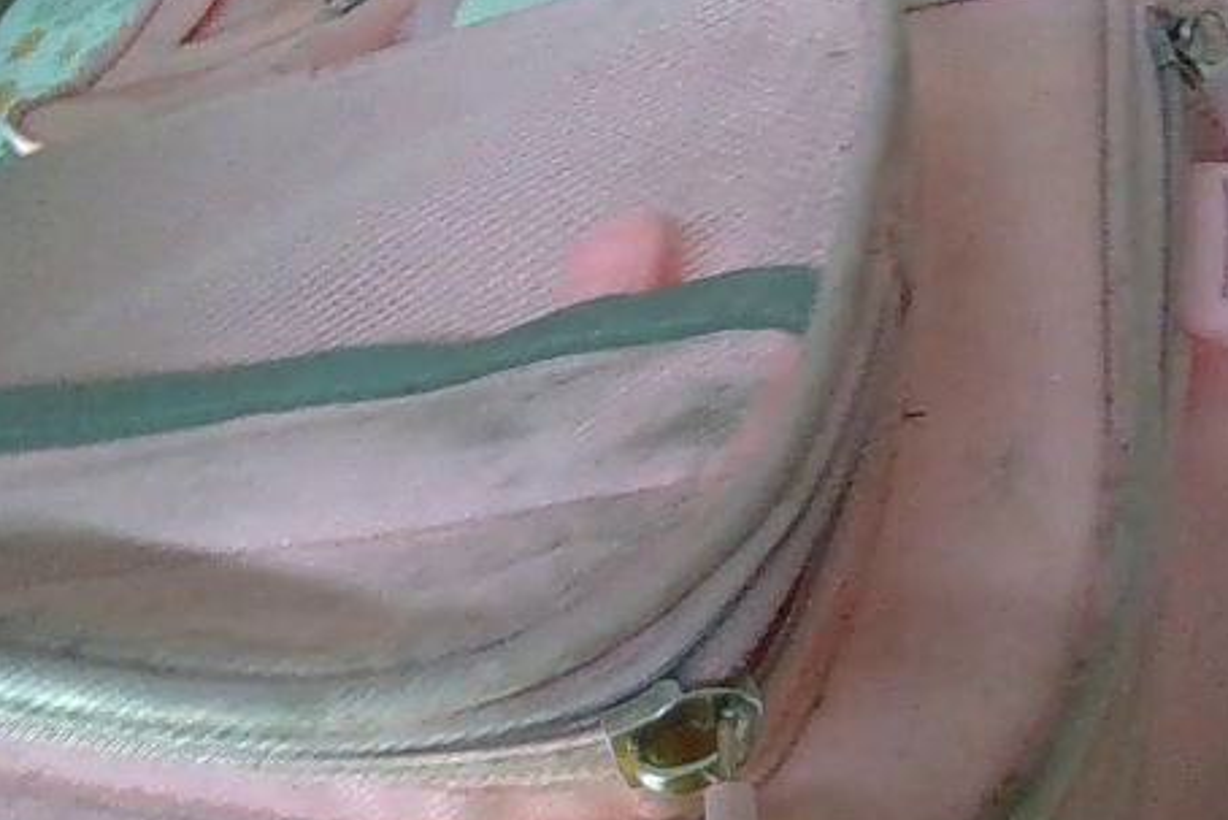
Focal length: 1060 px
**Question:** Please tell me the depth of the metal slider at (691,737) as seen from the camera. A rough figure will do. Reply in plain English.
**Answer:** Seen from the camera, the metal slider at (691,737) lies at a depth of 10 cm.

